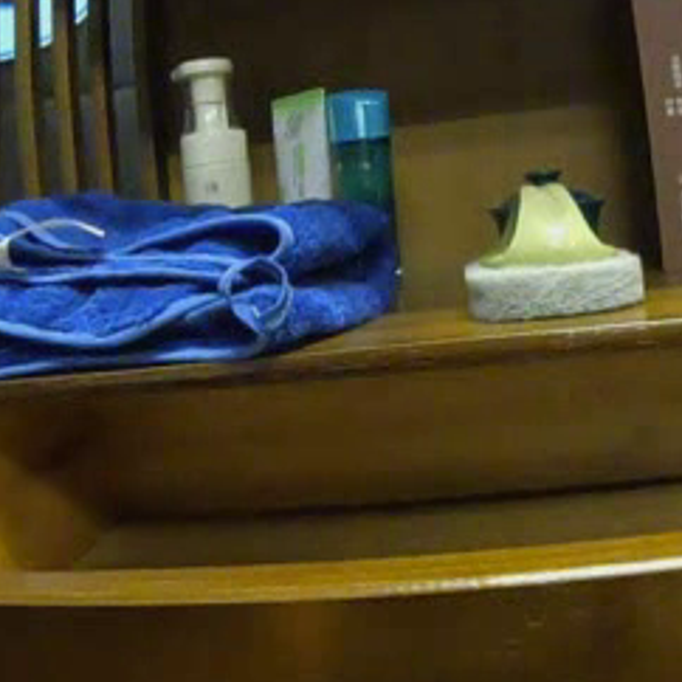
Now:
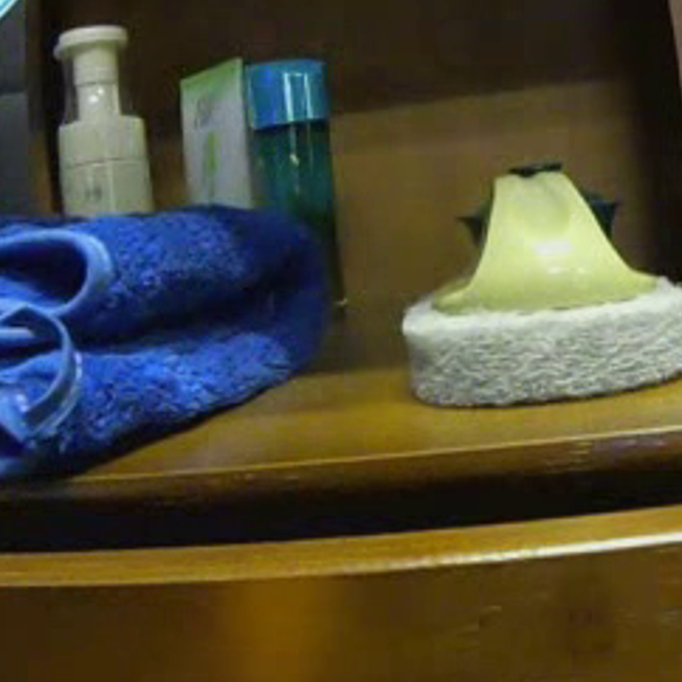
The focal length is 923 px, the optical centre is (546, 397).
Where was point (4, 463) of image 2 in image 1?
[236, 350]
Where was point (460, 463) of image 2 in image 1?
[499, 343]
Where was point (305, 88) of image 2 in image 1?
[374, 112]
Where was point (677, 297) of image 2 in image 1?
[630, 259]
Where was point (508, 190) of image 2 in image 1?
[527, 193]
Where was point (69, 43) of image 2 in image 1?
[187, 70]
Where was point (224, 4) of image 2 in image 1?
[295, 32]
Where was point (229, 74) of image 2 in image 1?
[314, 100]
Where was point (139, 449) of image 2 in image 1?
[312, 344]
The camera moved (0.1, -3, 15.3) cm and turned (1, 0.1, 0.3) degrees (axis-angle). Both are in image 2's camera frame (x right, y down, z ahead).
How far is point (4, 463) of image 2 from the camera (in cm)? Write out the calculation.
In image 1: (236, 350)
Lens distortion: too large to triangulate
Depth ≈ 16.8 cm
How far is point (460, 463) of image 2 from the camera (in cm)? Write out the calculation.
In image 1: (499, 343)
Lens distortion: too large to triangulate
Depth ≈ 16.9 cm
